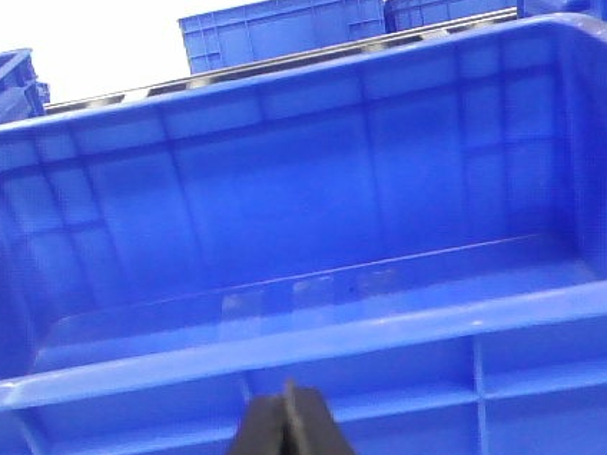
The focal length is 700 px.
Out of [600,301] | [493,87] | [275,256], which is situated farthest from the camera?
[275,256]

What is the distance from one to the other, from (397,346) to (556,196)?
339 millimetres

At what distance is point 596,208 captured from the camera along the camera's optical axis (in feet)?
1.458

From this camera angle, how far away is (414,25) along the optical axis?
1.626 m

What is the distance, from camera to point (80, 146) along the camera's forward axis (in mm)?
481

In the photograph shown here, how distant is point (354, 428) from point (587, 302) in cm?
7.7

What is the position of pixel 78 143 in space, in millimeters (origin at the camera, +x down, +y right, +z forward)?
(-57, -155, 480)

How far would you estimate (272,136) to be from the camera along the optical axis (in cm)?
48.1

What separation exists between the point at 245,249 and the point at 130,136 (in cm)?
11.5

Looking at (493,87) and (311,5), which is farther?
(311,5)

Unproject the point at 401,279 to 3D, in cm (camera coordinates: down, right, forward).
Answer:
(3.7, 7.0, 49.9)

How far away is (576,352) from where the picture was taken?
20.4cm

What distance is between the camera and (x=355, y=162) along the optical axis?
19.30 inches

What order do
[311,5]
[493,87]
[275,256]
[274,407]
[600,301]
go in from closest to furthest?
1. [274,407]
2. [600,301]
3. [493,87]
4. [275,256]
5. [311,5]

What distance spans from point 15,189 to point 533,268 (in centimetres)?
36.4

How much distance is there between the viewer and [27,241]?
19.91 inches

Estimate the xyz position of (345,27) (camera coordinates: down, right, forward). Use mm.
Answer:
(-380, 80, 1361)

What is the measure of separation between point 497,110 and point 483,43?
4.6cm

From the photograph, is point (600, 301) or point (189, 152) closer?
point (600, 301)

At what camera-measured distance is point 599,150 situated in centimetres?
42.6

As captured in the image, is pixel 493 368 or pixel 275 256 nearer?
pixel 493 368

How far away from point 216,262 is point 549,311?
352 millimetres

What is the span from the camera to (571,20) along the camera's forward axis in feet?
1.458
